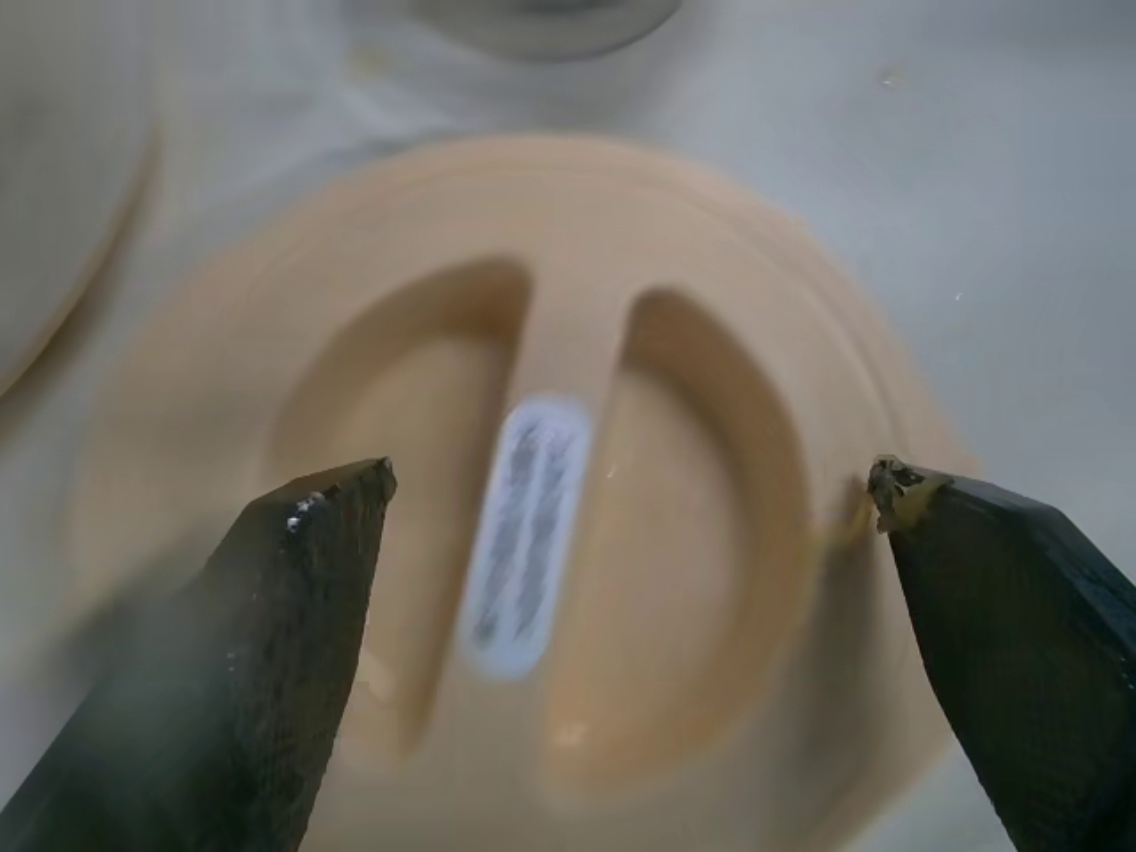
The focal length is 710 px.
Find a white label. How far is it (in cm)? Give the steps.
Location: (526, 524)
Opposite edges: (493, 679), (554, 398)
Size in pixels = √((554 - 493)² + (679 - 398)²) = 288 px
True size ≈ 3.7 cm
Distance from the camera = focal length × true size / size in pixels = 710 × 3.7 / 288 = 9.1 cm
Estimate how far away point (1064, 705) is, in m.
0.07
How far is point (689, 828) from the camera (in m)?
0.09
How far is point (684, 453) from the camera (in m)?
0.10
